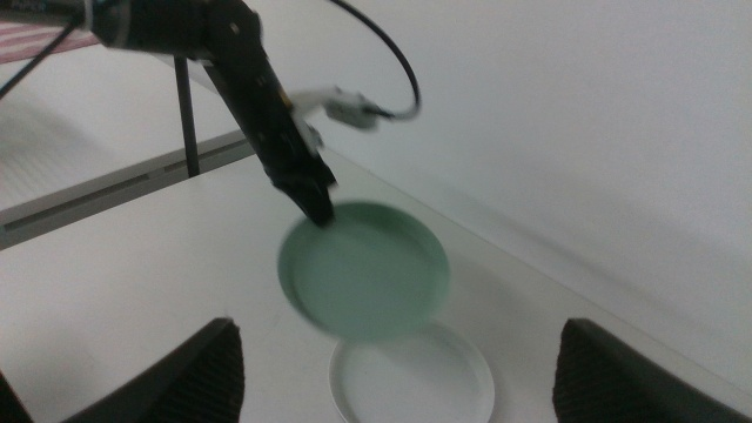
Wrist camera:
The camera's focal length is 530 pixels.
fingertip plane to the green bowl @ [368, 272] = 16.2 in.
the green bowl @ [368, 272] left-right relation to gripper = Left.
